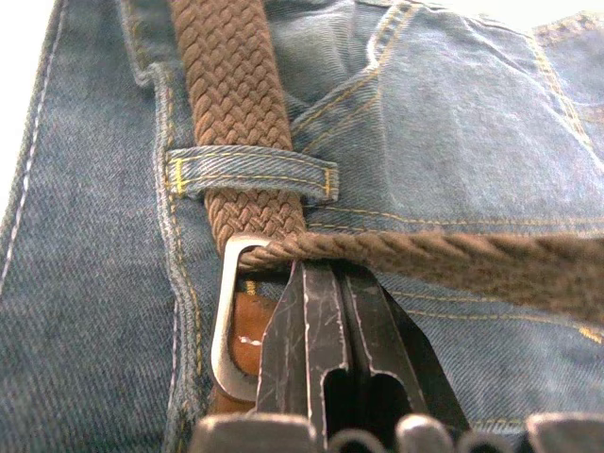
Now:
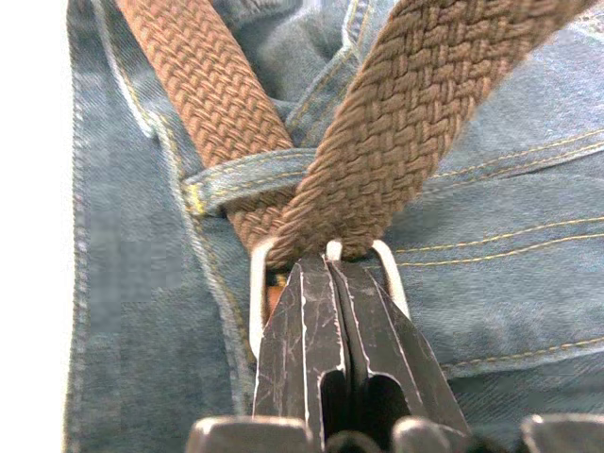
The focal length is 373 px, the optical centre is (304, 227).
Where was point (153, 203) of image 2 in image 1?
[126, 159]
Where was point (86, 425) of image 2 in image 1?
out of view
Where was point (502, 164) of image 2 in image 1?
[480, 228]
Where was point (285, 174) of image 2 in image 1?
[284, 177]
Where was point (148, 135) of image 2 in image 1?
[141, 84]
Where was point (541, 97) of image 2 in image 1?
[522, 176]
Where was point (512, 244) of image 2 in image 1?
[475, 309]
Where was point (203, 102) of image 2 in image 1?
[214, 67]
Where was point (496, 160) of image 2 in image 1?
[475, 223]
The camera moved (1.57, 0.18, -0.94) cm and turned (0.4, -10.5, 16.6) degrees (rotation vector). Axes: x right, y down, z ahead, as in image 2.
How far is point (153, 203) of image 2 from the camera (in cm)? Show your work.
In image 1: (126, 159)
Lens distortion: small
With the camera's turn undone = (126, 159) rotated by (-0.4, 10.5, -16.6) degrees = (193, 207)
Disparity in x = 193 − 153 = 40 px
Pixels from centre = 193 − 304 = -111 px
Depth = (focal length × move right − pixels from centre × move ahead) ÷ disparity = (373 × 1.57 − (-111) × (-0.94)) ÷ 40 = (585.61 − 104.34) ÷ 40 = 481.27 ÷ 40 = 12.0 cm
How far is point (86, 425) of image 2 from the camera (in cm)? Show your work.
In image 1: out of view, so can't triangulate
Depth by eye ≈ 8.9 cm
